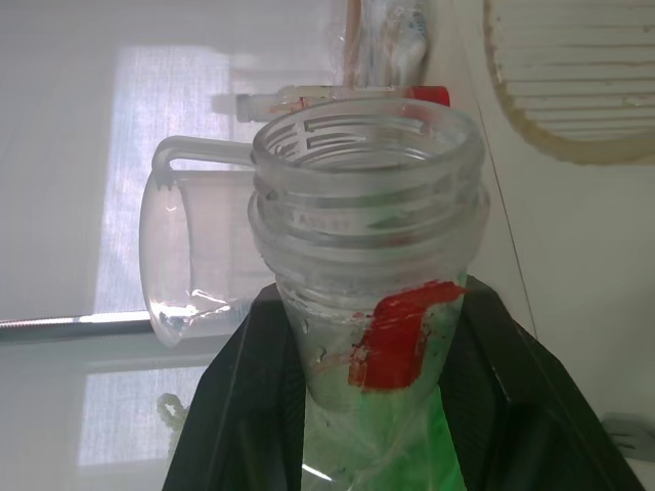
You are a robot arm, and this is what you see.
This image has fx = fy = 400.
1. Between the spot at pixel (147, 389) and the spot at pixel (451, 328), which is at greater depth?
The spot at pixel (147, 389) is the more distant one.
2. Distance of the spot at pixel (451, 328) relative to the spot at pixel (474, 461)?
It's about 2.2 centimeters.
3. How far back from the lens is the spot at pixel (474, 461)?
It's 6.5 centimeters away.
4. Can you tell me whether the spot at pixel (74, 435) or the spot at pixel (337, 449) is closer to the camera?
That would be the spot at pixel (337, 449).
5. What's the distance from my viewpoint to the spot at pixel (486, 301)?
Roughly 7.1 centimeters from the viewpoint.
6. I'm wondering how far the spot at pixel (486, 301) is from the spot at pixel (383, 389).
About 2.4 centimeters, straight-line.
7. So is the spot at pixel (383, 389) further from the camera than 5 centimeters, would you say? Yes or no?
Yes
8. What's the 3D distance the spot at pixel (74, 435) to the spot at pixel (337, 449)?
I get 76.7 centimeters.
